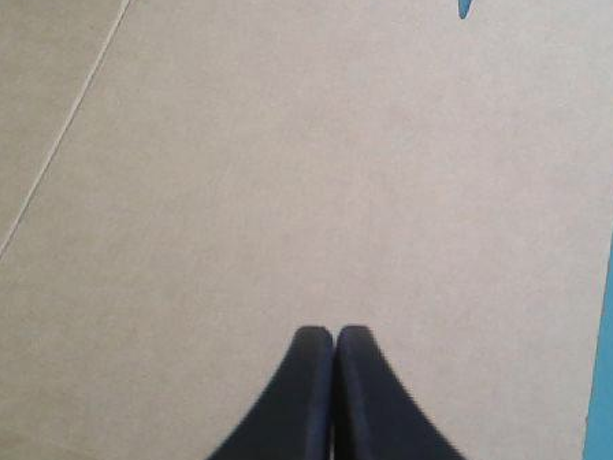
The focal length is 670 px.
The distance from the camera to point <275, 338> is 32 cm.
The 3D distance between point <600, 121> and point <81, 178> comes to 28 cm.
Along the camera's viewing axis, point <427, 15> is 38 cm out.
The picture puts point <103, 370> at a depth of 31 cm.
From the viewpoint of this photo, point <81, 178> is 34 cm away.
